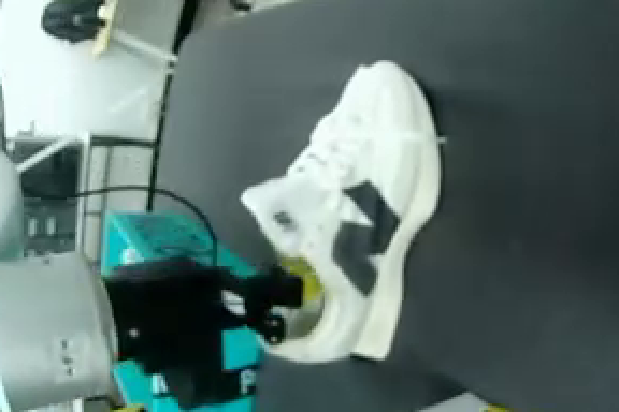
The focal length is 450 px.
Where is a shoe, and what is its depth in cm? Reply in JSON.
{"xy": [347, 211], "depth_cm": 37.9}
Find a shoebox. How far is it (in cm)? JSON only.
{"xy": [136, 237], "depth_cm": 69.4}
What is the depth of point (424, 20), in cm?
40.1
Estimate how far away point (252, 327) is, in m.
0.313
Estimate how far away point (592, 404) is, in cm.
26.8
